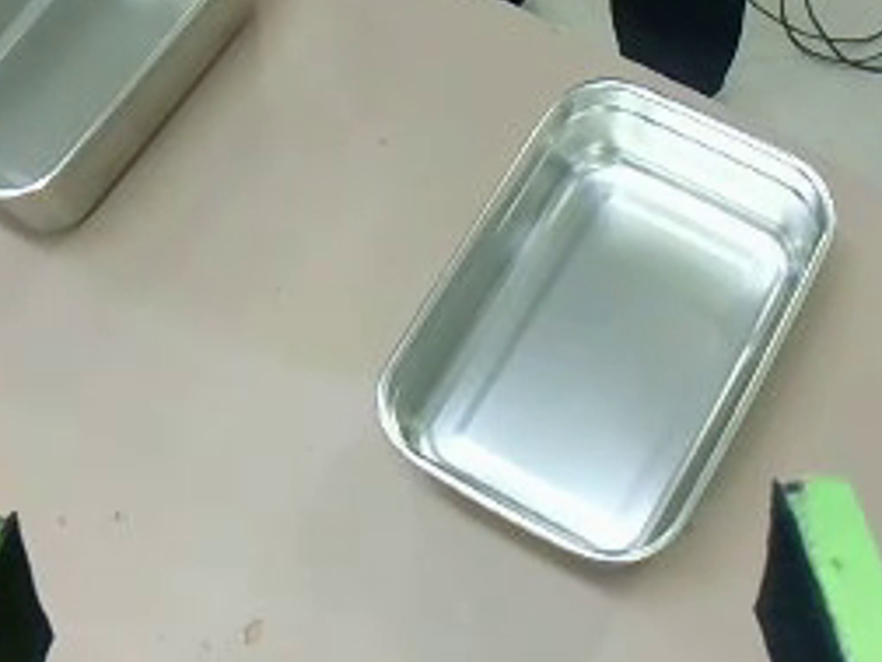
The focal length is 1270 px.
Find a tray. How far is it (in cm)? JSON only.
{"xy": [575, 380], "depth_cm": 52.2}
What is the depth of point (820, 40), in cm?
159.5
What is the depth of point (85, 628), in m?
0.504
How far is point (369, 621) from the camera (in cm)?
49.1
